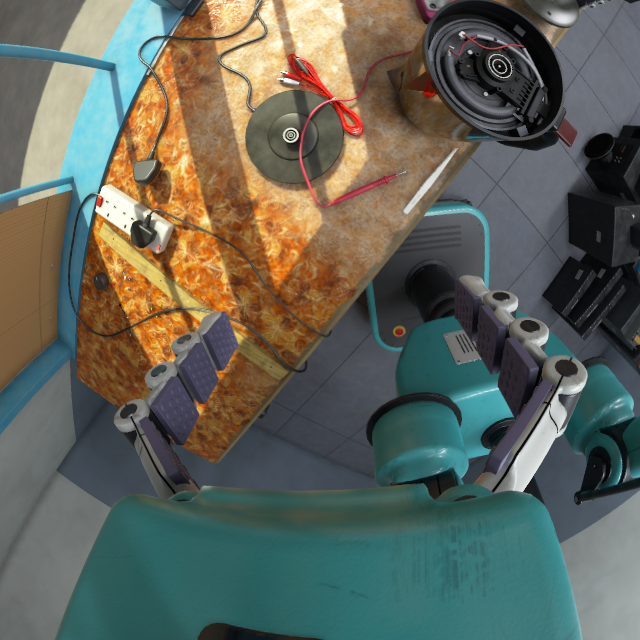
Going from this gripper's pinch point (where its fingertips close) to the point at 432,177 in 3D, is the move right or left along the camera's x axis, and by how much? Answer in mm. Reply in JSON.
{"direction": "right", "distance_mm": 160}

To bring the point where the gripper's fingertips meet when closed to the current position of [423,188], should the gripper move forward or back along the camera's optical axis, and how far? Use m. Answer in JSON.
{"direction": "forward", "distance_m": 0.261}

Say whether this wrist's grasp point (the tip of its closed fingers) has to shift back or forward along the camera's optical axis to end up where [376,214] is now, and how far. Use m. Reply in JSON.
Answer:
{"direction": "forward", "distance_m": 0.295}

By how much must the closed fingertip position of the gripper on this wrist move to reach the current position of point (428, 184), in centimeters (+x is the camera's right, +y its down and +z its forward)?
(15.5, -20.2, 25.7)

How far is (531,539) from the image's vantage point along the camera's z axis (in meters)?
0.03

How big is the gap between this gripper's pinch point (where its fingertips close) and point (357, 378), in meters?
1.47

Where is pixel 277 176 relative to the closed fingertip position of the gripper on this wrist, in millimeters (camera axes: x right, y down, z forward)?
(-73, -211, 264)

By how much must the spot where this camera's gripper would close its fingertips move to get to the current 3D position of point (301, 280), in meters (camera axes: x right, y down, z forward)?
(-0.041, -0.064, 0.361)

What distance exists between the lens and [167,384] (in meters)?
0.10

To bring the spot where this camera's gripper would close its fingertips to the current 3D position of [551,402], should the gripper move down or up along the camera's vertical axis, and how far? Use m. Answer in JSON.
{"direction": "down", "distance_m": 0.025}

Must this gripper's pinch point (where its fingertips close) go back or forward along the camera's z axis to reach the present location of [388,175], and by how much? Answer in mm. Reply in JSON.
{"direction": "forward", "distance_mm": 262}

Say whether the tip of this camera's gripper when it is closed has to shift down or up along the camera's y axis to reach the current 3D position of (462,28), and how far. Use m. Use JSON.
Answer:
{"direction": "up", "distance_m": 0.281}

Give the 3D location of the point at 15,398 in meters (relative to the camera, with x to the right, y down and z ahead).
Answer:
(-0.735, 0.189, 0.442)

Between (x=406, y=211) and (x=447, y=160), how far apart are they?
0.346 feet

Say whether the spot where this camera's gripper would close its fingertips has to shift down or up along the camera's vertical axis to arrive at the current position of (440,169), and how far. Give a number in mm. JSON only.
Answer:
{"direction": "up", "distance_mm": 223}

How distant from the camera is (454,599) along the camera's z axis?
0.074 ft

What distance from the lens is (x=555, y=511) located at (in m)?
1.11

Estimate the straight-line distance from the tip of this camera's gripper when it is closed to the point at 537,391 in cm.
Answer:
10.0
